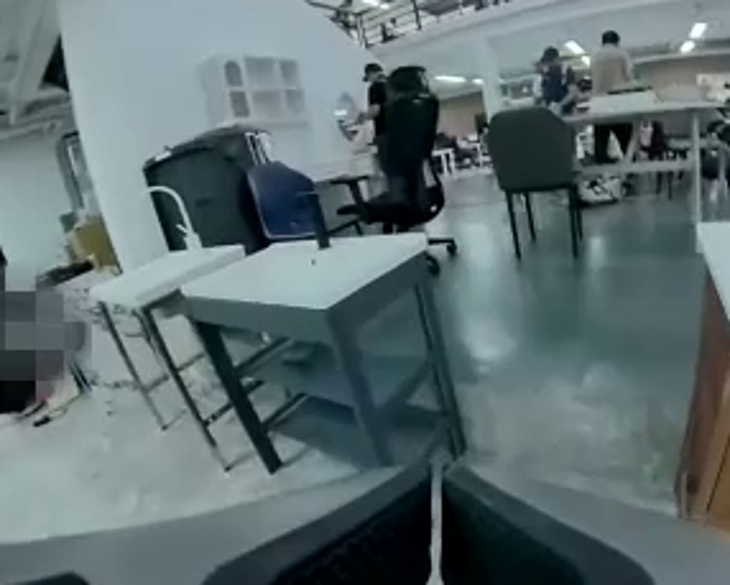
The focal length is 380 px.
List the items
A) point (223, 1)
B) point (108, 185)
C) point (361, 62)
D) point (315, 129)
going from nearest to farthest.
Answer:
point (108, 185)
point (223, 1)
point (315, 129)
point (361, 62)

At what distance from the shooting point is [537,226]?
249.0cm

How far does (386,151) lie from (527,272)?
0.962 metres

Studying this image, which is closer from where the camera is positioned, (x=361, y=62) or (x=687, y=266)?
(x=687, y=266)

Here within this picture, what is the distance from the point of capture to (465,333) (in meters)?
1.423

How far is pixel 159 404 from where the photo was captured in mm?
2116

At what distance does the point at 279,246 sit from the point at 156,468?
117.1 cm

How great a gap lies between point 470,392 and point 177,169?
6.022 feet

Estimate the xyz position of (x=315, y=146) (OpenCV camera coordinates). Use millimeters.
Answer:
(-553, -1524, 3984)

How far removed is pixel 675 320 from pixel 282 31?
13.982 ft

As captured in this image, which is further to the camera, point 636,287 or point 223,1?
point 223,1

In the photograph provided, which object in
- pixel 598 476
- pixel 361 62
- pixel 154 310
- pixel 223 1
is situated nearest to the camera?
pixel 598 476

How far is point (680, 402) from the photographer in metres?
0.757

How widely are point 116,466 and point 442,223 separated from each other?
278.1 centimetres

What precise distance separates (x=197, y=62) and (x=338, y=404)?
3.144 meters

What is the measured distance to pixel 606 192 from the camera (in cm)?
261.9

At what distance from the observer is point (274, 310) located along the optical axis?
2.924 ft

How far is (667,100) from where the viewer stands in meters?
1.334

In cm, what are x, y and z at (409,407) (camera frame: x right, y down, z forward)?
(14.7, 39.8, 130.5)

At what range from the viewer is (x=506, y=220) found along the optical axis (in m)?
2.809

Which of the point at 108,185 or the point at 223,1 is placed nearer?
the point at 108,185

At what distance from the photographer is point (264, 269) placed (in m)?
1.185

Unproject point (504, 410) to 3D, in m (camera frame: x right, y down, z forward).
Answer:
(0.411, 0.360, 1.089)
